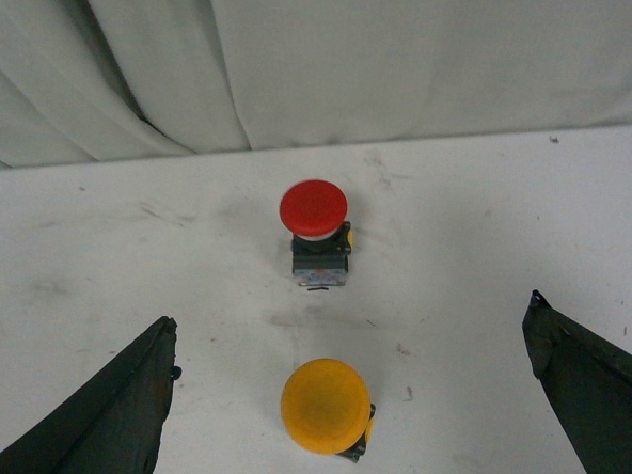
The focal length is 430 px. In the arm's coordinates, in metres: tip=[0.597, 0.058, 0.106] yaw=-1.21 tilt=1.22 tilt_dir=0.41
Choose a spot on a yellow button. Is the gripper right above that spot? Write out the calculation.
Yellow button: at (325, 398)
Where the gripper would land: (344, 423)
Gap right in the image: about -0.008 m
Gap up in the image: about 0.009 m
Image right, in the arm's axes = (cos(yaw), sin(yaw)) = (cos(-1.21), sin(-1.21)) = (0.353, -0.936)
Image up, in the arm's axes = (-sin(yaw), cos(yaw)) = (0.936, 0.353)
Move = gap right * image right + gap up * image up = -0.008 * (0.353, -0.936) + 0.009 * (0.936, 0.353) = (0.006, 0.011) m
Target = tip + move = (0.597, 0.058) + (0.006, 0.011) = (0.603, 0.069) m
Length of the move = sqrt(0.006^2 + 0.011^2) = 0.013 m
Lined up (within 0.02 m)? 0.013 < 0.02, so yes
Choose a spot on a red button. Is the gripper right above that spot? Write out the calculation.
Red button: at (313, 209)
Where the gripper would land: (344, 423)
Gap right in the image: about -0.011 m
Gap up in the image: about 0.109 m
Image right, in the arm's axes = (cos(yaw), sin(yaw)) = (cos(-1.21), sin(-1.21)) = (0.353, -0.936)
Image up, in the arm's axes = (-sin(yaw), cos(yaw)) = (0.936, 0.353)
Move = gap right * image right + gap up * image up = -0.011 * (0.353, -0.936) + 0.109 * (0.936, 0.353) = (0.098, 0.049) m
Target = tip + move = (0.597, 0.058) + (0.098, 0.049) = (0.695, 0.107) m
Length of the move = sqrt(0.098^2 + 0.049^2) = 0.110 m
Lined up (within 0.02 m)? 0.110 >= 0.02, so no
